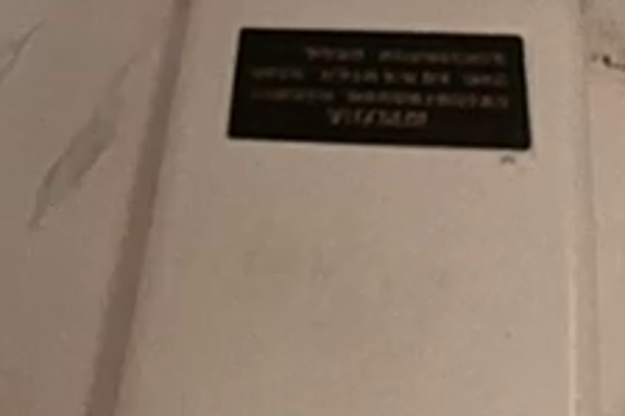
1. What length does the black label have?
3.7 cm.
2. What distance separates the black label from the camera?
11.5 cm.
